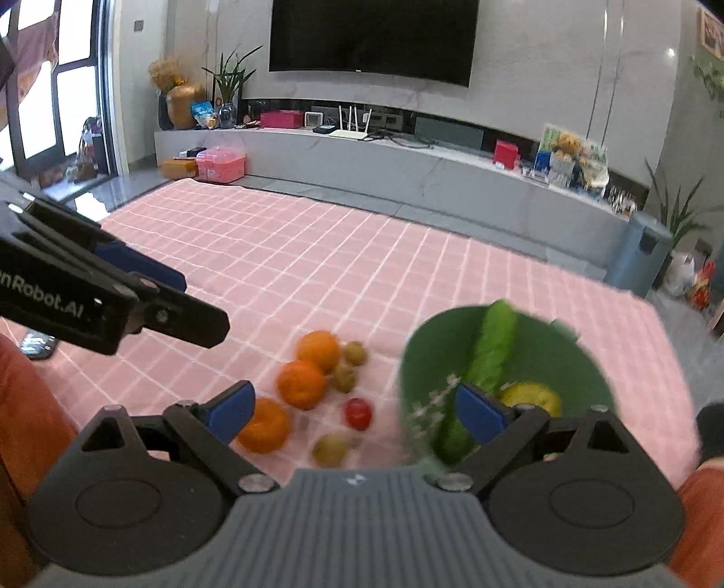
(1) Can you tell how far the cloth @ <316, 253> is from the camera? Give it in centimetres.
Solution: 51.6 cm
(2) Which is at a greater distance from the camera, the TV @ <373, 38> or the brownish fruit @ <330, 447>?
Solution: The TV
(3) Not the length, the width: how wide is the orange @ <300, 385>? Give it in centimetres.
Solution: 4.4 cm
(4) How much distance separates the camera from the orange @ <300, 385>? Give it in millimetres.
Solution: 279 mm
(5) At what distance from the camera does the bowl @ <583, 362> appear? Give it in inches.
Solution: 10.3 in
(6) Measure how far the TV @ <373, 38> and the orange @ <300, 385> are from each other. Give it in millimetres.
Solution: 1881 mm
